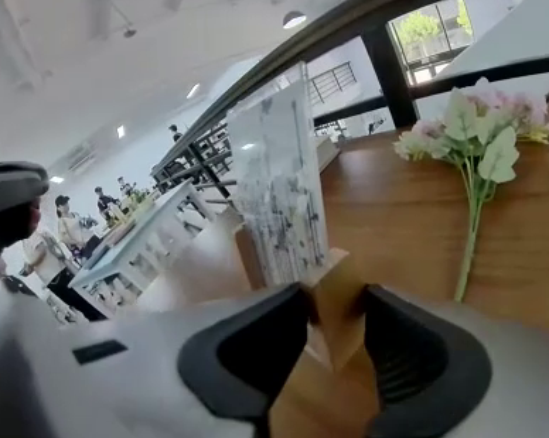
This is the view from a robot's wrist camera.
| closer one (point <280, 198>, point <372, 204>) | point <280, 198> |
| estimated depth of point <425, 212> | 0.18 m |
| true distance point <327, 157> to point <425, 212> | 0.27 m |
